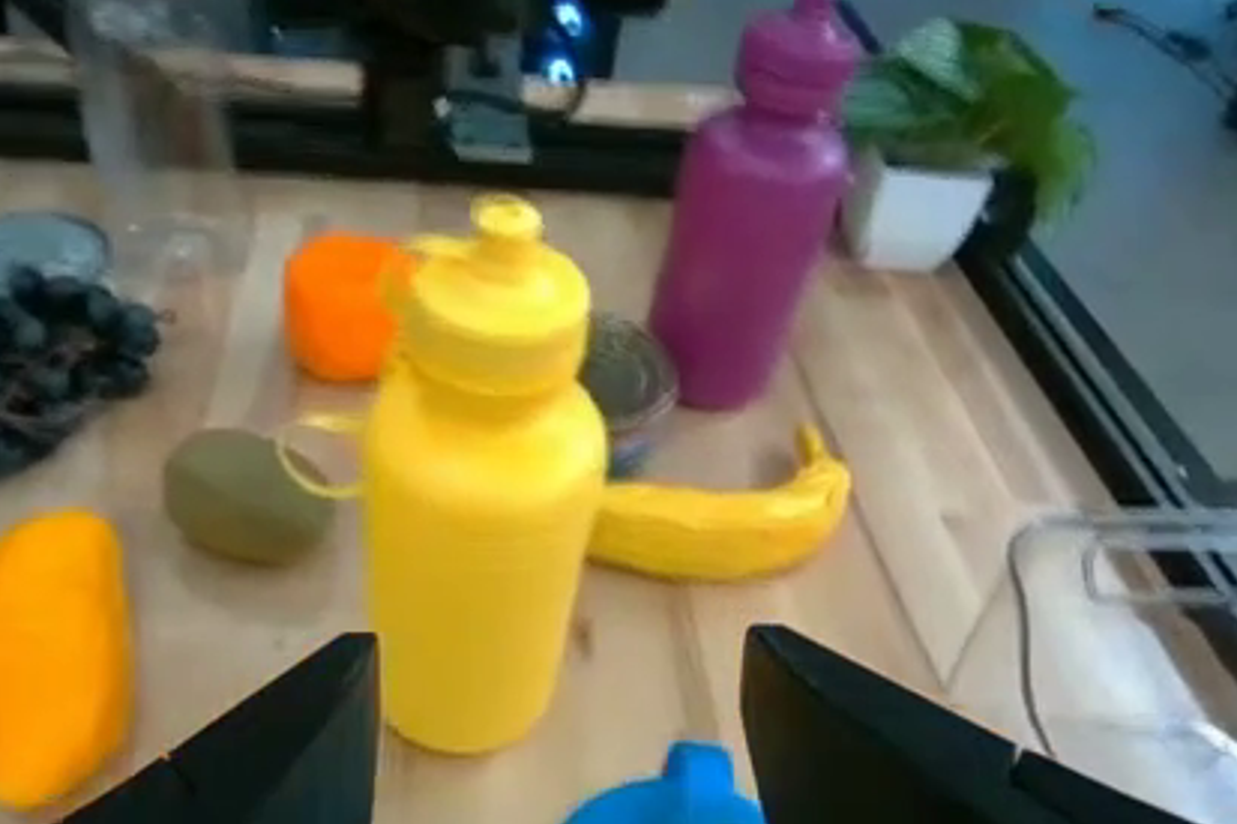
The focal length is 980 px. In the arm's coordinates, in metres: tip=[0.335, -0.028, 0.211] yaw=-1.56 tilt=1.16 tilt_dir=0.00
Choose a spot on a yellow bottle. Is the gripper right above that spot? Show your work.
Yellow bottle: pixel (486, 510)
Spot straight below the gripper: below the image
Gap right in the image: about -0.009 m
Gap up in the image: about 0.126 m
Image right, in the arm's axes = (cos(yaw), sin(yaw)) = (cos(-1.56), sin(-1.56)) = (0.011, -1.000)
Image up, in the arm's axes = (-sin(yaw), cos(yaw)) = (1.000, 0.011)
Move = gap right * image right + gap up * image up = -0.009 * (0.011, -1.000) + 0.126 * (1.000, 0.011) = (0.126, 0.010) m
Goal = tip + move = (0.335, -0.028) + (0.126, 0.010) = (0.461, -0.018) m
Length of the move = sqrt(0.126^2 + 0.010^2) = 0.126 m
Lined up (within 0.02 m)? 0.126 >= 0.02, so no
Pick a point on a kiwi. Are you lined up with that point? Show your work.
Kiwi: pixel (250, 492)
Spot straight below the gripper: below the image
Gap right in the image: about -0.099 m
Gap up in the image: about 0.214 m
Image right, in the arm's axes = (cos(yaw), sin(yaw)) = (cos(-1.56), sin(-1.56)) = (0.011, -1.000)
Image up, in the arm's axes = (-sin(yaw), cos(yaw)) = (1.000, 0.011)
Move = gap right * image right + gap up * image up = -0.099 * (0.011, -1.000) + 0.214 * (1.000, 0.011) = (0.213, 0.101) m
Goal = tip + move = (0.335, -0.028) + (0.213, 0.101) = (0.548, 0.073) m
Length of the move = sqrt(0.213^2 + 0.101^2) = 0.236 m
Lined up (within 0.02 m)? 0.236 >= 0.02, so no
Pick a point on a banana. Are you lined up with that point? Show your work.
Banana: pixel (717, 516)
Spot straight below the gripper: below the image
Gap right in the image: about 0.089 m
Gap up in the image: about 0.224 m
Image right, in the arm's axes = (cos(yaw), sin(yaw)) = (cos(-1.56), sin(-1.56)) = (0.011, -1.000)
Image up, in the arm's axes = (-sin(yaw), cos(yaw)) = (1.000, 0.011)
Move = gap right * image right + gap up * image up = 0.089 * (0.011, -1.000) + 0.224 * (1.000, 0.011) = (0.225, -0.087) m
Goal = tip + move = (0.335, -0.028) + (0.225, -0.087) = (0.560, -0.115) m
Length of the move = sqrt(0.225^2 + (-0.087)^2) = 0.241 m
Lined up (within 0.02 m)? 0.241 >= 0.02, so no
